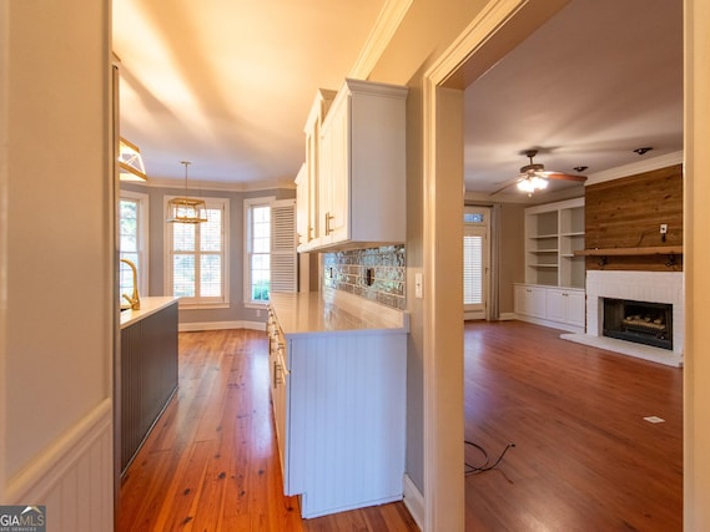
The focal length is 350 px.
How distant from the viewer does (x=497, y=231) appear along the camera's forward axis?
7370 mm

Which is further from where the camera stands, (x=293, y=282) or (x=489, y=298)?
(x=489, y=298)

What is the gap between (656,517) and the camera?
1711 mm

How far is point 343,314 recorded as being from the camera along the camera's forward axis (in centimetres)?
245

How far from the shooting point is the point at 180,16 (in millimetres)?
2127

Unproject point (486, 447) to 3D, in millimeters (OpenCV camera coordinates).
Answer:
(895, 1240, 2379)

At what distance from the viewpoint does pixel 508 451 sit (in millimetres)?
2320

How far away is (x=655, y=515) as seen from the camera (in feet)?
5.67

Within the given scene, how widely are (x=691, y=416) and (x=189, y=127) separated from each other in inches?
175

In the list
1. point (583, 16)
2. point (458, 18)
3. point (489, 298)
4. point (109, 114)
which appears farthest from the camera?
point (489, 298)

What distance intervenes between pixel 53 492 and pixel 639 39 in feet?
11.2

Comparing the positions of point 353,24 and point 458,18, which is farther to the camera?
point 353,24

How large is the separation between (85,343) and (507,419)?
2882 mm

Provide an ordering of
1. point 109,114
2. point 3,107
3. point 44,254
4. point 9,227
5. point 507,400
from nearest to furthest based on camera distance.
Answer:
1. point 3,107
2. point 9,227
3. point 44,254
4. point 109,114
5. point 507,400

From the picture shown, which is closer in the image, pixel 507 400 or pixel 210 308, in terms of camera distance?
pixel 507 400

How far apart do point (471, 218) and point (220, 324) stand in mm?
5392

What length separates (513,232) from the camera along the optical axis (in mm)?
7536

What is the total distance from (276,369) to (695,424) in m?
1.99

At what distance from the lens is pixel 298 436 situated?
5.65ft

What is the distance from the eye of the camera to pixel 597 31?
2.16 meters

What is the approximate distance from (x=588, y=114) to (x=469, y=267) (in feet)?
14.0

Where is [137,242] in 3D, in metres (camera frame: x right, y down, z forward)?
(-3.73, -0.41, 6.21)

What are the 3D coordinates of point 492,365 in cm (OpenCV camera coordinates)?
(168, 122, 426)
